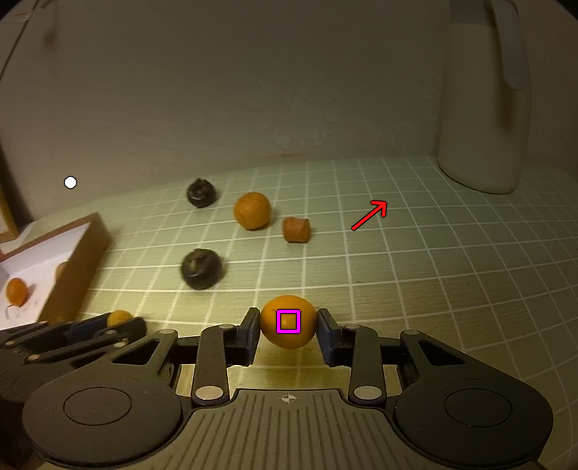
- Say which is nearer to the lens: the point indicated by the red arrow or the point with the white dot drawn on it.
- Pretty sure it's the point indicated by the red arrow.
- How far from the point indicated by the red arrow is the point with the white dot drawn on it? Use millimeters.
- roughly 635 millimetres
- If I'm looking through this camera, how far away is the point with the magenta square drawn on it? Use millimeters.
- Its depth is about 126 millimetres.
